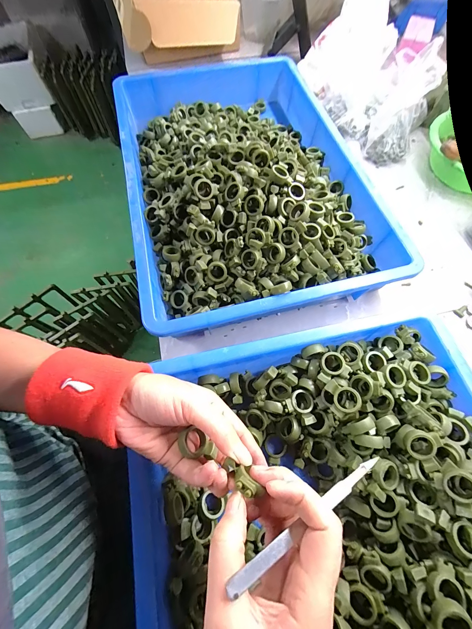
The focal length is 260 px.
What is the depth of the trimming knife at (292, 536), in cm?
17.5
